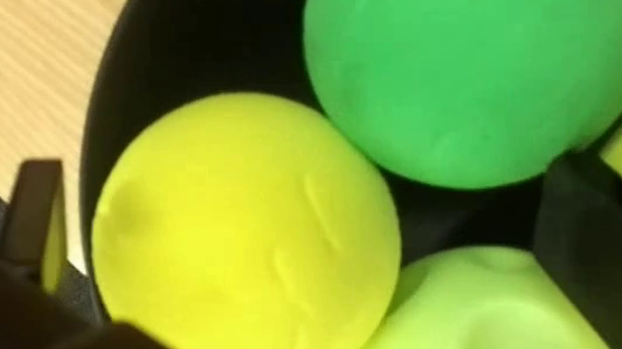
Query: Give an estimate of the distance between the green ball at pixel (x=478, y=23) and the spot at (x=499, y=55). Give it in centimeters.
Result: Approx. 0.6 centimeters.
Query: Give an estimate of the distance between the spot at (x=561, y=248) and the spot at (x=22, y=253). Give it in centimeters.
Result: Approx. 9.5 centimeters.
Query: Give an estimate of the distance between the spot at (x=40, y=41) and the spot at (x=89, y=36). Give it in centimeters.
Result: Approx. 1.8 centimeters.
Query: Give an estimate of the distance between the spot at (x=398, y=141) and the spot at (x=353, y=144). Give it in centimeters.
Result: Approx. 1.2 centimeters.
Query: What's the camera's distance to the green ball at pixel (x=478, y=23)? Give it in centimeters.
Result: Approx. 14.0 centimeters.
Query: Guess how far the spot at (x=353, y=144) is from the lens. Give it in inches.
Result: Approx. 6.5 inches.
